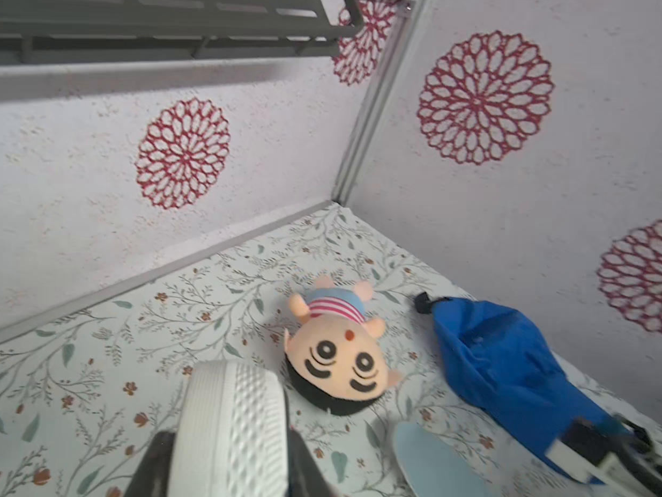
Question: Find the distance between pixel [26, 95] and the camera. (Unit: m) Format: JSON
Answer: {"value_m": 0.295}

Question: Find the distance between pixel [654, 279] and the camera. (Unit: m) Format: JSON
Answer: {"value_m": 0.698}

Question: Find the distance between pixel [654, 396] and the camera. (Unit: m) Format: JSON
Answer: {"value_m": 0.745}

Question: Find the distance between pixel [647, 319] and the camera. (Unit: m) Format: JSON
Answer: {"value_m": 0.718}

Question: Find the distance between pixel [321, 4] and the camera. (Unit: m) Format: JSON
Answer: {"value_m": 0.474}

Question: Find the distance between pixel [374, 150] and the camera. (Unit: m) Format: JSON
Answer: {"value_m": 0.874}

